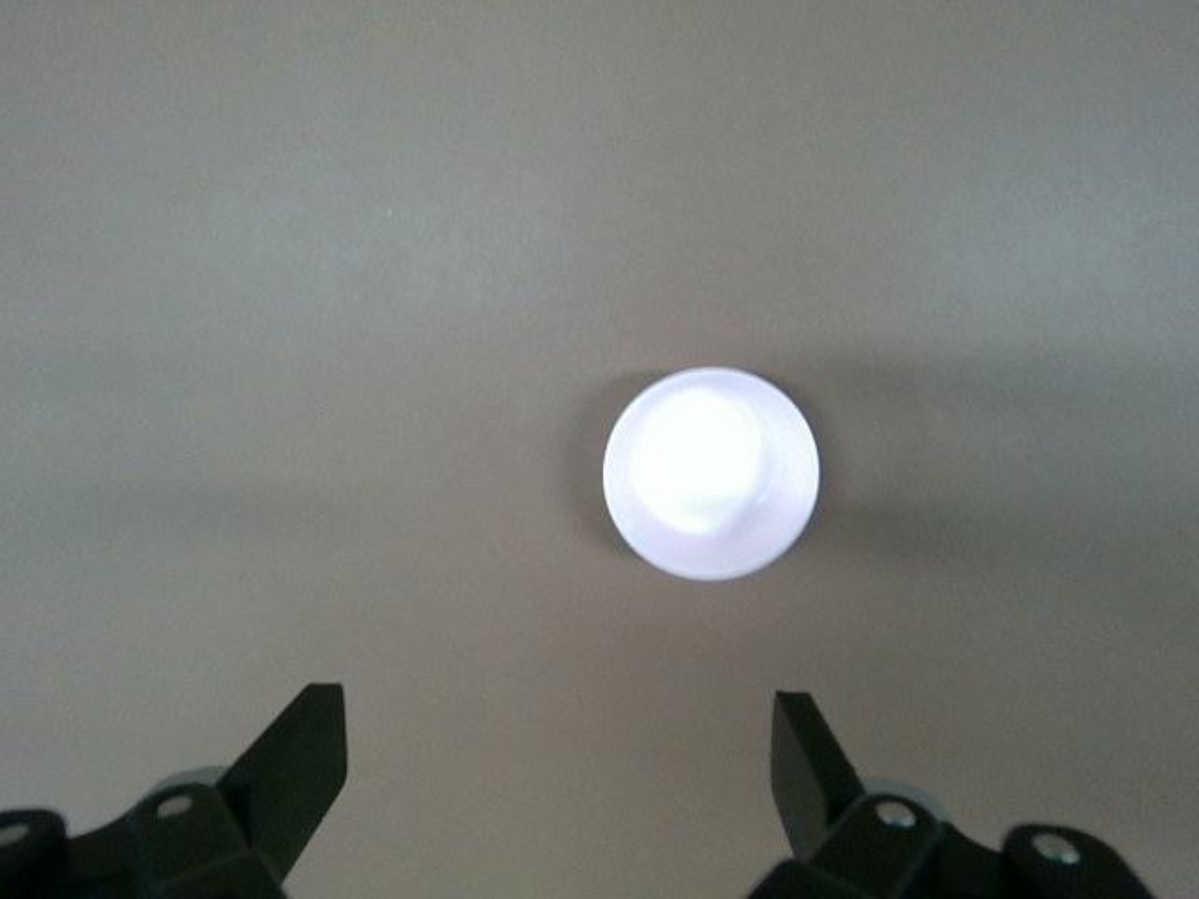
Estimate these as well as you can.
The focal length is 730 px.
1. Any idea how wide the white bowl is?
4.9 inches
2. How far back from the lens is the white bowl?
17.4 inches
